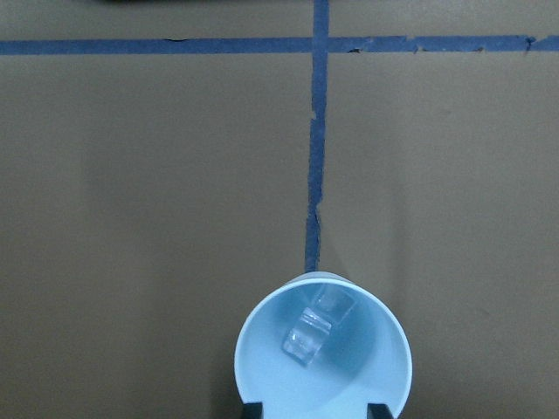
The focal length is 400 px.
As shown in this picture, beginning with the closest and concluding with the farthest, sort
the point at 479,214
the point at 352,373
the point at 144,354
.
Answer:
the point at 352,373, the point at 479,214, the point at 144,354

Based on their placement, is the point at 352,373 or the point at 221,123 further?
the point at 221,123

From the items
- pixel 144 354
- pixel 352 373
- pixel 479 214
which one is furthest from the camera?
pixel 144 354

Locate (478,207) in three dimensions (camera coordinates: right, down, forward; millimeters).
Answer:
(121, -1, 247)

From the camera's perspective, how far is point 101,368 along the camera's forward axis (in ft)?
0.896

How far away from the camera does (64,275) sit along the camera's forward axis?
0.275m

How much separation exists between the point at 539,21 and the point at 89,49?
0.286 metres

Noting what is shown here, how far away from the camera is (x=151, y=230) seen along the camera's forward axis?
0.269 m

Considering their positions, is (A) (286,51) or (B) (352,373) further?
(A) (286,51)

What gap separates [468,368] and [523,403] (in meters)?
0.039

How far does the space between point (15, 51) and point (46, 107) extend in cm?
4.6

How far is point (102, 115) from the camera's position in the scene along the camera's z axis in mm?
271

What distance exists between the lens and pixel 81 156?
0.273 metres

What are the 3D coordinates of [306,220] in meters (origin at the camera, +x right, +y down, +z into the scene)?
(0.016, 0.008, 0.258)

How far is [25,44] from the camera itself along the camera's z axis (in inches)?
10.85

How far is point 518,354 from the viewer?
24.6 centimetres

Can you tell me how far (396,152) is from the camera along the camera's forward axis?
0.252 metres

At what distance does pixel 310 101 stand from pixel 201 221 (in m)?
0.105

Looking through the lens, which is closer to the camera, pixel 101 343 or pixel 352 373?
pixel 352 373

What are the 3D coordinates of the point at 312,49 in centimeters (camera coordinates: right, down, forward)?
(2.0, -10.1, 25.6)

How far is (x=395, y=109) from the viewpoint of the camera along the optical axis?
25.1 centimetres

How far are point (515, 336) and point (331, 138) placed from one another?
16.6cm

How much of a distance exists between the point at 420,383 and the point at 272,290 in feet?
0.358
